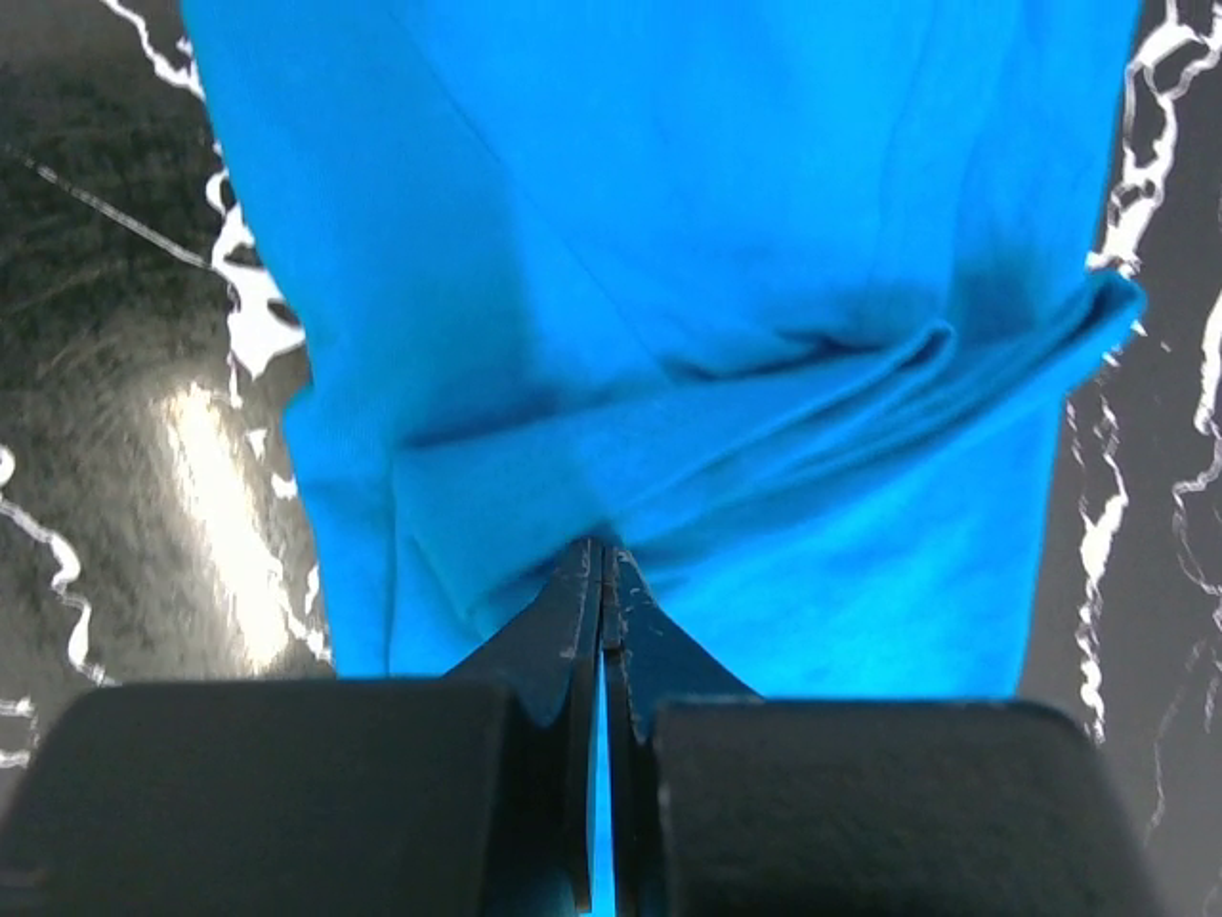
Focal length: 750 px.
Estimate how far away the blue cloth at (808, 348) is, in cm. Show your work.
True size ≈ 17.8 cm
Edge pixels: (308, 348), (1108, 348)
Size in the image = 1108 − 308 = 800 px
Distance from the camera = focal length × true size / size in the image = 750 × 17.8 / 800 = 16.7 cm
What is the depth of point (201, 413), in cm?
15.7
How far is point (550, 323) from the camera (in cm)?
15.2
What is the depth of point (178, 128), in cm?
14.0
